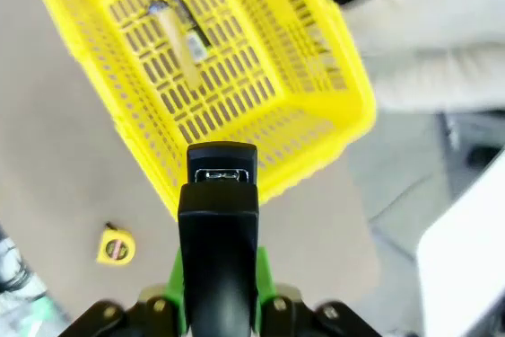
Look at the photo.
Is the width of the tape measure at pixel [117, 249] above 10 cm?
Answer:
no
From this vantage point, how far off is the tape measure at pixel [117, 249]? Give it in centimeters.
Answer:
Maybe 50.3 cm.
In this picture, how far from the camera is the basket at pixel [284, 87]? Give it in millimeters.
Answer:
491 mm or so.
